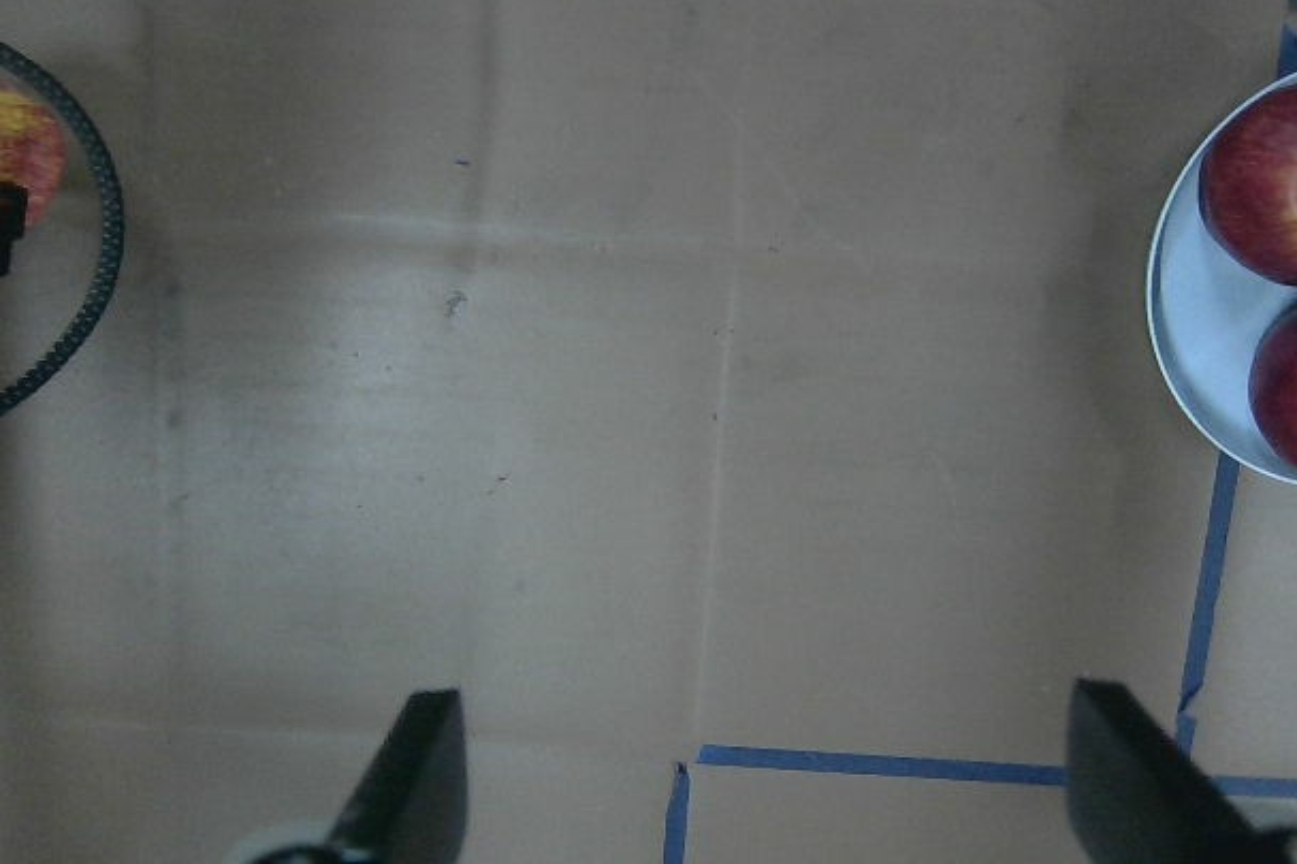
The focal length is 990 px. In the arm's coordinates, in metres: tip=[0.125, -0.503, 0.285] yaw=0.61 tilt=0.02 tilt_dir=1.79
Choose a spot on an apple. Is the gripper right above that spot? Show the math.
Apple: pixel (1283, 171)
Going straight down, the gripper lands at: (716, 429)
Gap right in the picture: about 0.206 m
Gap up in the picture: about 0.101 m
Picture right, in the arm's axes = (cos(yaw), sin(yaw)) = (cos(0.61), sin(0.61)) = (0.820, 0.573)
Picture up, in the arm's axes = (-sin(yaw), cos(yaw)) = (-0.573, 0.820)
Move = gap right * picture right + gap up * picture up = 0.206 * (0.820, 0.573) + 0.101 * (-0.573, 0.820) = (0.111, 0.201) m
New position = tip + move = (0.125, -0.503) + (0.111, 0.201) = (0.236, -0.302) m
Length of the move = sqrt(0.111^2 + 0.201^2) = 0.230 m
Lined up (within 0.02 m)? 0.230 >= 0.02, so no
